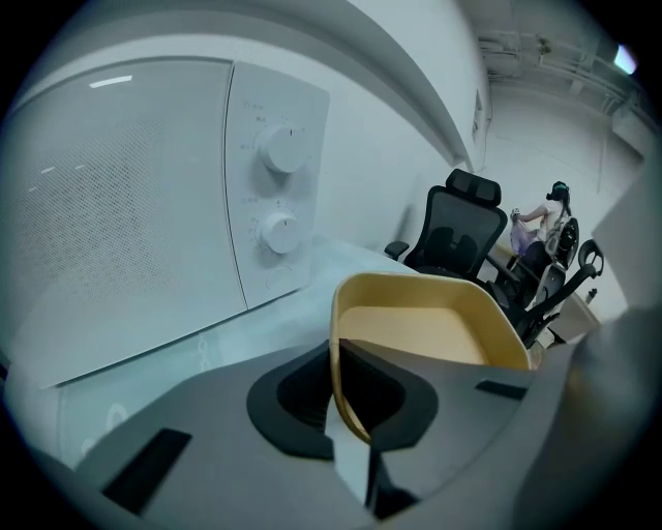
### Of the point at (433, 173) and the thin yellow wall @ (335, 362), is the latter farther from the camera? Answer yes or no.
No.

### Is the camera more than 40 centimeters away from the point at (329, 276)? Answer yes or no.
No.

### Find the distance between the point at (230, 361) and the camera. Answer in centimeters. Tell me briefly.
The point at (230, 361) sits about 13.3 centimeters away.

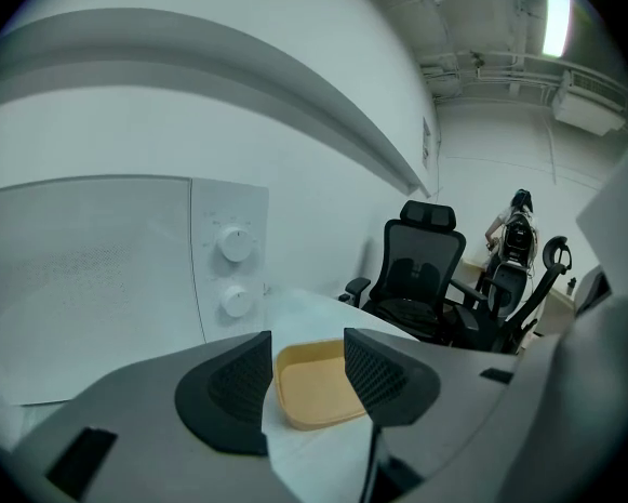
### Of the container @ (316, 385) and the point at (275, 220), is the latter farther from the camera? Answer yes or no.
Yes.

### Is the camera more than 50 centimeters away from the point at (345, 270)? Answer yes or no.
Yes.

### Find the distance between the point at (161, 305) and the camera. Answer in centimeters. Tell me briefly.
The point at (161, 305) sits about 12.7 centimeters away.

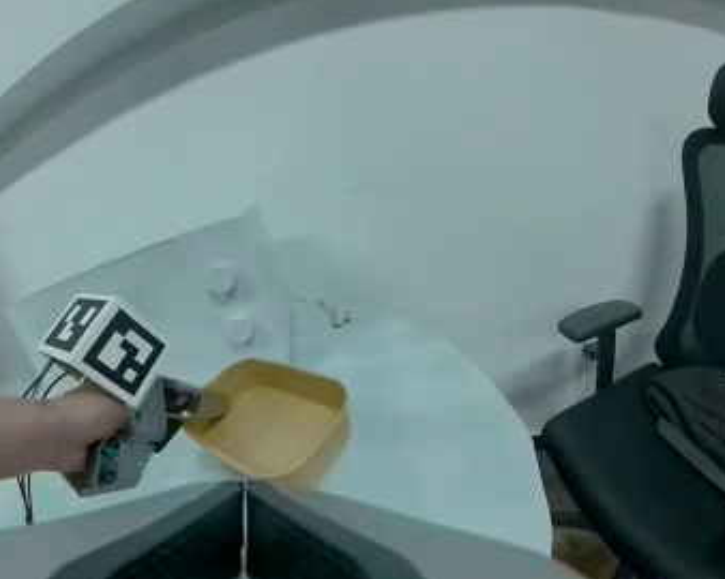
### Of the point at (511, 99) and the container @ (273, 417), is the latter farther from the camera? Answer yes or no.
No.

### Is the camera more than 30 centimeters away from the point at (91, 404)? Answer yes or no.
No.

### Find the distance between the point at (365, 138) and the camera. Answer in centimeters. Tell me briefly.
The point at (365, 138) sits about 71.3 centimeters away.

